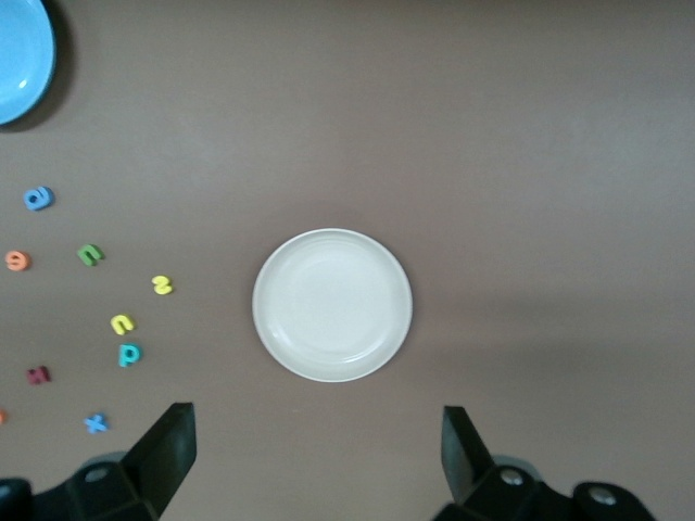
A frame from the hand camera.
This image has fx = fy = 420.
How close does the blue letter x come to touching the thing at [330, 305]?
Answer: 25.7 cm
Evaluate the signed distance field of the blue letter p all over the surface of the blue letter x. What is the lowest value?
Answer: 8.0 cm
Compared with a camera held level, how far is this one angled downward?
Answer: 83°
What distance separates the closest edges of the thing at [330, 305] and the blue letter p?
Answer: 16.8 cm
